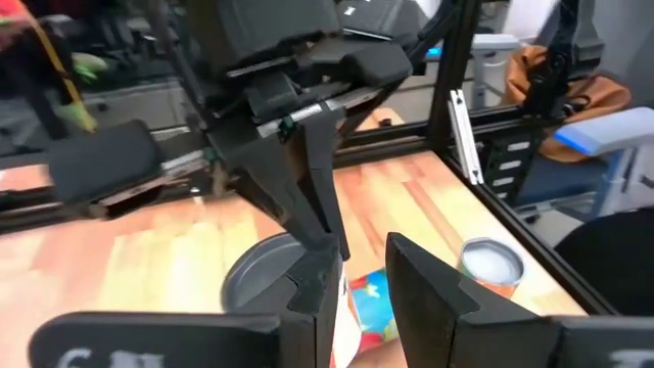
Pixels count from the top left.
<question>Give me the depth of point x=470, y=259.
(A) 35 cm (B) 22 cm</question>
<answer>A</answer>
<question>How far does the camera sit from point x=267, y=295?
(A) 4 cm (B) 6 cm</question>
<answer>B</answer>
<question>For point x=594, y=148 and point x=550, y=148, which is farther from the camera?
(A) point x=594, y=148 (B) point x=550, y=148</question>
<answer>B</answer>
